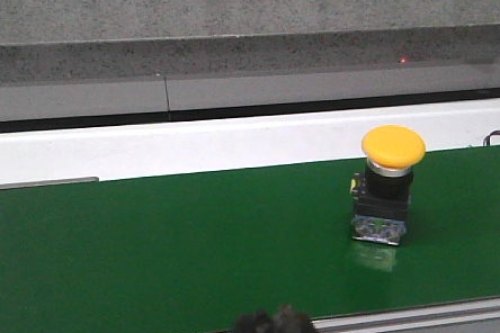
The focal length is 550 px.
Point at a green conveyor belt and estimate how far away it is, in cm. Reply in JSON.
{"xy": [149, 259], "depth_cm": 36.0}
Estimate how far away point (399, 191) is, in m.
0.343
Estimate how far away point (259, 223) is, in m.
0.386
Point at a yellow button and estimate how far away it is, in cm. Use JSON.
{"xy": [394, 146], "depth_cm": 33.3}
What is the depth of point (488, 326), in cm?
41.4
